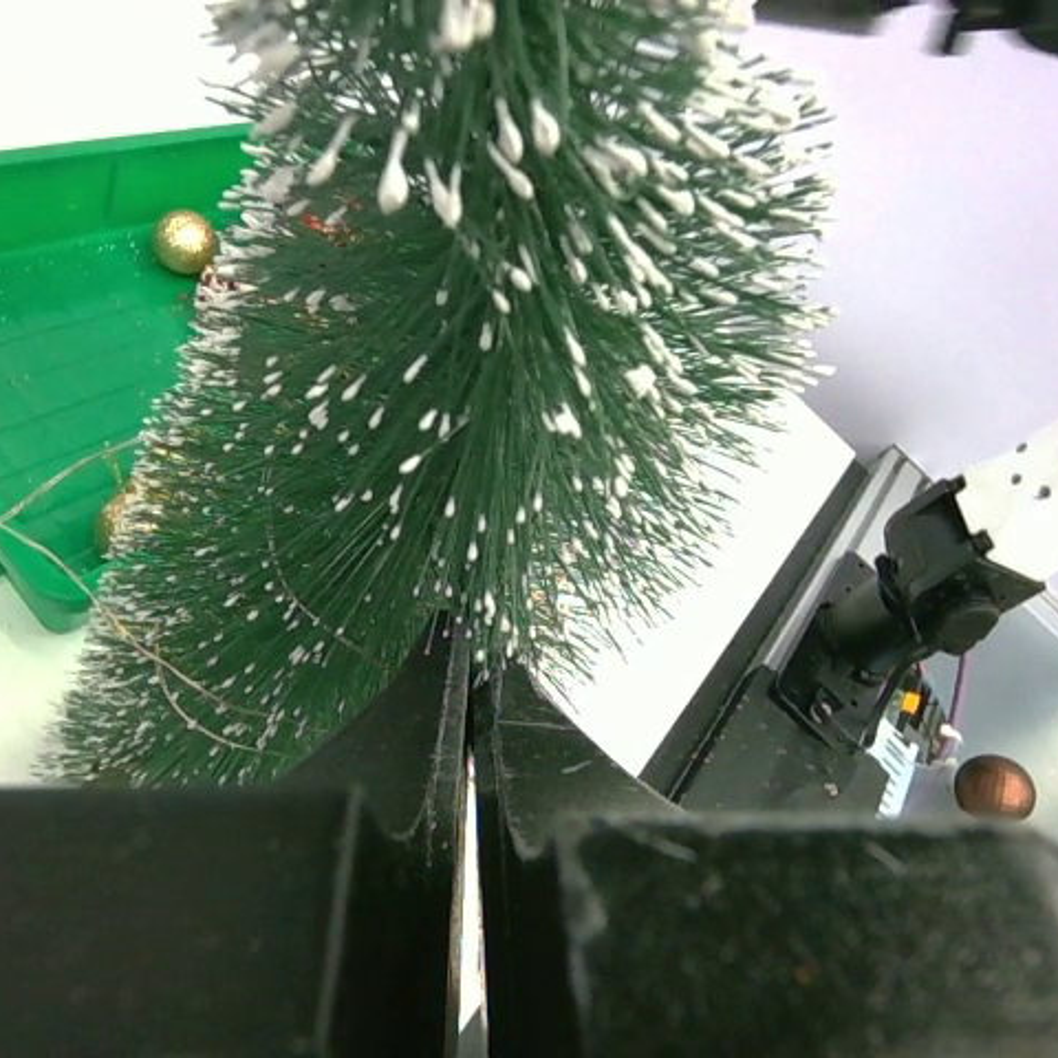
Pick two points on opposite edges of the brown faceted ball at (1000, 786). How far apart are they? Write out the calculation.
True size ≈ 5.0 cm
Edge pixels: (955, 786), (1034, 786)
Size in the image = 1034 - 955 = 79 px
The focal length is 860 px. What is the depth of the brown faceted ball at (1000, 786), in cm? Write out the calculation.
Distance from the camera = focal length · true size / size in the image = 860 · 5.0 / 79 = 54.4 cm
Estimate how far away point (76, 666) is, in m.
0.38
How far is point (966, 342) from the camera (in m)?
0.77
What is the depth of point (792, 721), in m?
0.57
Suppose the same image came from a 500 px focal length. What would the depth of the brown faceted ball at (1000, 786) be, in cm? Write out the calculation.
Distance from the camera = focal length · true size / size in the image = 500 · 5.0 / 79 = 31.6 cm
